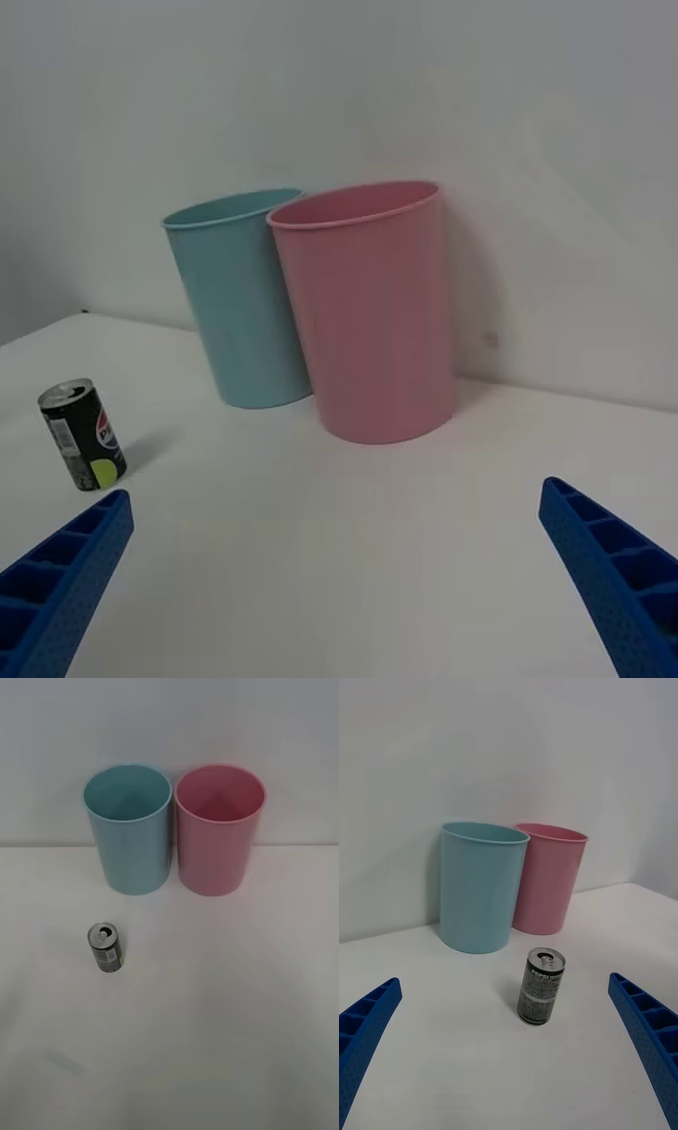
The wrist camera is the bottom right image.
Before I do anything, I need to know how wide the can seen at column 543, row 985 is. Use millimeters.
That'd be about 52 mm.

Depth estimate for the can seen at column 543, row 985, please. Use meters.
Depth: 0.37 m.

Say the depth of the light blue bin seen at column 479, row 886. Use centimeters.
48 cm or so.

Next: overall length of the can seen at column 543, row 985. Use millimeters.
I make the can seen at column 543, row 985 about 112 mm.

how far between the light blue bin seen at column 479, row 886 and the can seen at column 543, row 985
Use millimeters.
approx 205 mm

